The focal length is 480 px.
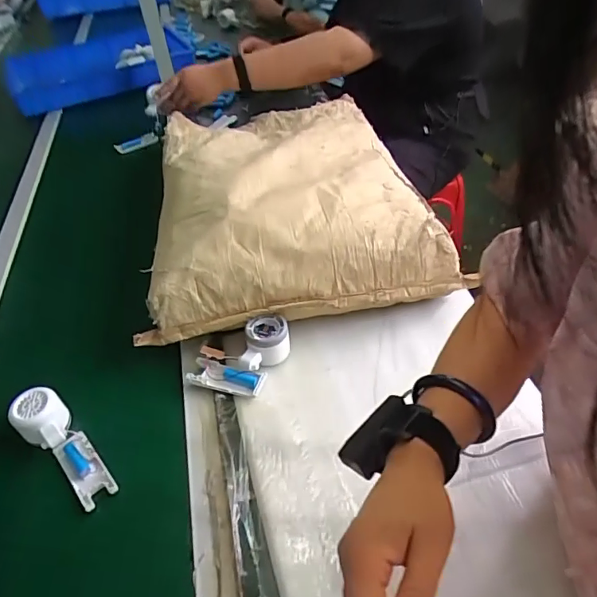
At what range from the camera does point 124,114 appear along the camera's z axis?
46.91 inches

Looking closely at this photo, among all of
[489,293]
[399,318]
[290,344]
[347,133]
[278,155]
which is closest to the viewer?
[489,293]

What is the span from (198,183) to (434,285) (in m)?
0.41

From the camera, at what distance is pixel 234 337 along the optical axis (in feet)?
2.33

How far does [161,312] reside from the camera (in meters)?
0.65

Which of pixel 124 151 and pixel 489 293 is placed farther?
pixel 124 151

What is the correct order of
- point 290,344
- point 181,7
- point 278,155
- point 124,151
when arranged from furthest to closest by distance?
point 181,7 → point 124,151 → point 278,155 → point 290,344

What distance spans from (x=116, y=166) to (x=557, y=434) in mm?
1043

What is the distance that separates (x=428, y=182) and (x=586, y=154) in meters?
1.11

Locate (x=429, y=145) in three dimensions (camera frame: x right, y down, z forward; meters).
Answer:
(0.353, -0.413, 1.295)

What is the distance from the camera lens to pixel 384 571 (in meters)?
0.28

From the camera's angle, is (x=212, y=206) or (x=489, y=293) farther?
(x=212, y=206)

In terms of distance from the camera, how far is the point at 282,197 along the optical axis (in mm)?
721

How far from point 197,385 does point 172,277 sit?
149 millimetres

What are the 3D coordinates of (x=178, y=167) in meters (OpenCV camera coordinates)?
(-0.208, -0.228, 0.836)

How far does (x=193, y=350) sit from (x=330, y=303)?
0.21 meters

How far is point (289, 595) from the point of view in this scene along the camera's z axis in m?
0.47

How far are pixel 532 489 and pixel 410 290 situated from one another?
28.9cm

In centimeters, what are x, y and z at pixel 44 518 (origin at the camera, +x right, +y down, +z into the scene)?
(-37.8, 32.7, 71.4)

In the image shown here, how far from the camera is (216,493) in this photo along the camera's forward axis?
1.815 feet

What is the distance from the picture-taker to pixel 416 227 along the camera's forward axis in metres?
0.68

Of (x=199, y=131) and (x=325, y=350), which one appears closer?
(x=325, y=350)

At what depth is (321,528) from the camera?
19.96 inches
